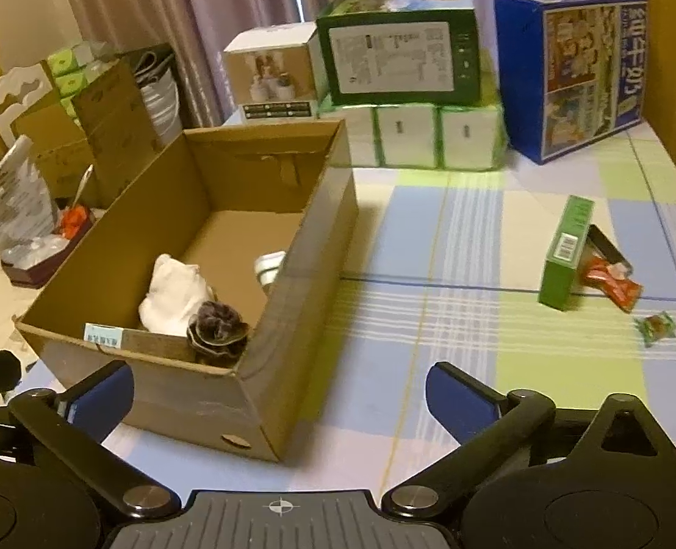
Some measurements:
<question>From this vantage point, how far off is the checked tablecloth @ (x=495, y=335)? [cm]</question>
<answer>41.2 cm</answer>
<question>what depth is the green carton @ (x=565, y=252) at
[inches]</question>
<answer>15.4 in</answer>
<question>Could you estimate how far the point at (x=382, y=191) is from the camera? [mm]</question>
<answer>599 mm</answer>
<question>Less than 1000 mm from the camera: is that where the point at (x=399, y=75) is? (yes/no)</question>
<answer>yes</answer>
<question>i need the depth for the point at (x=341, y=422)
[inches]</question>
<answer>14.5 in</answer>
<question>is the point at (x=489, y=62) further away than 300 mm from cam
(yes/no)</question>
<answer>yes</answer>
